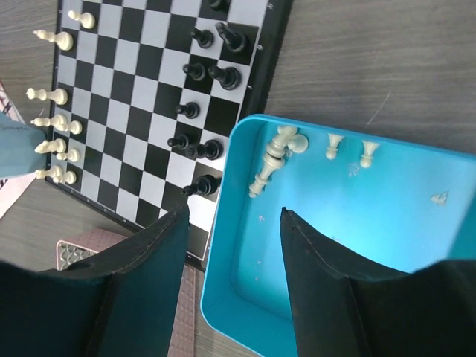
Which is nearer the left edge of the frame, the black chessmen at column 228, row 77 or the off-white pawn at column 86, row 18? the off-white pawn
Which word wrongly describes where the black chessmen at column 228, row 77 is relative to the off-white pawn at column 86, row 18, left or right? left
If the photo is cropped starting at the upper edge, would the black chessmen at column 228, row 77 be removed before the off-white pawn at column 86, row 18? no
